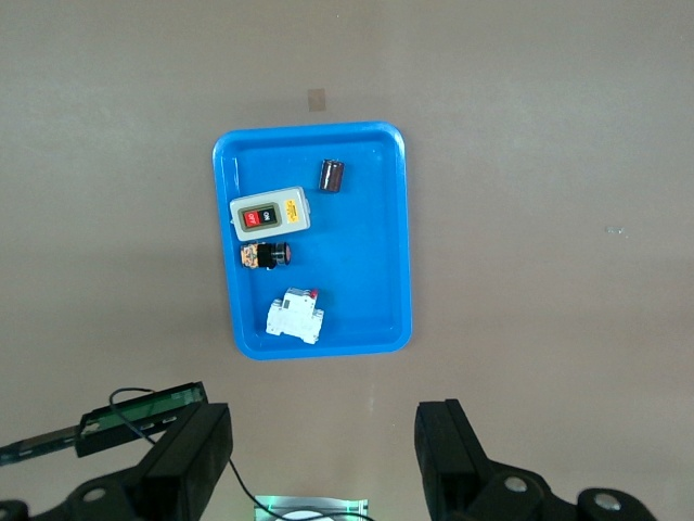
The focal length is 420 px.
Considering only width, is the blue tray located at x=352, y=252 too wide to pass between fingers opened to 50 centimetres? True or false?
false
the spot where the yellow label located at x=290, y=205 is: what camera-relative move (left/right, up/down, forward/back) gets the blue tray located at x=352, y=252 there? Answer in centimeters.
left 8.4 centimetres, then up 6.1 centimetres, then back 6.2 centimetres
